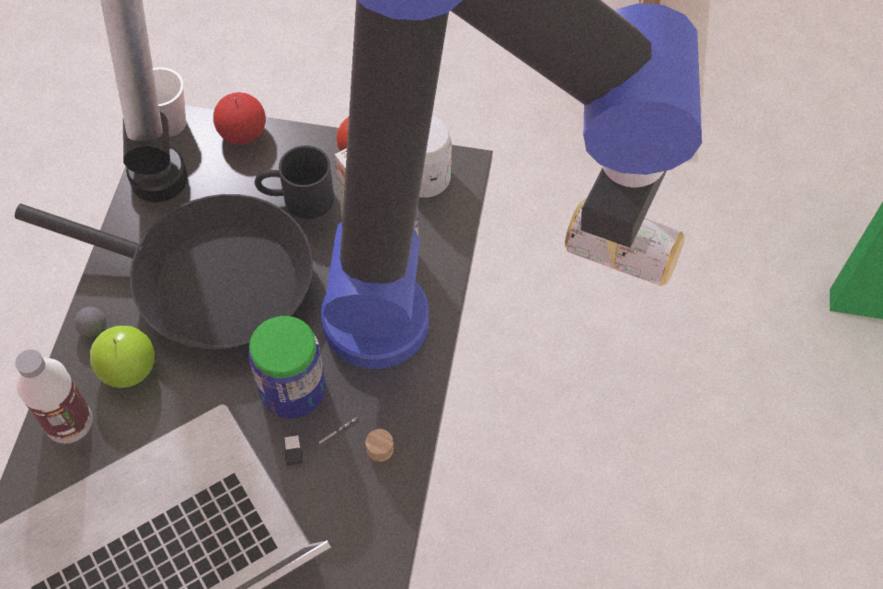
Operator: distance camera the ball at pixel x=90, y=322
Give it in feet. Reply in plain English.
Robot: It's roughly 4.8 feet from the lens.
Operator: How much distance separates the camera from the bottle at pixel x=52, y=397? Give it in feet. Reply in plain English.
Robot: Approximately 4.3 feet.
Operator: Tell me which of the plug at pixel x=292, y=451 and the point at x=737, y=257 sits nearer to the lens. Reply in plain English.
Robot: The plug at pixel x=292, y=451 is the nearer one.
Operator: Taking 11 feet as the threshold, is the cylinder at pixel x=379, y=444 beyond it from the camera? Reply YES or NO.
Robot: NO.
Operator: What's the depth to the point at x=196, y=12? Give it in feet. Reply in plain English.
Robot: 9.8 feet or so.
Operator: How far into the scene is the point at x=687, y=375, counting from the camera? Give it in feet. Reply in plain English.
Robot: Somewhere near 8.1 feet.
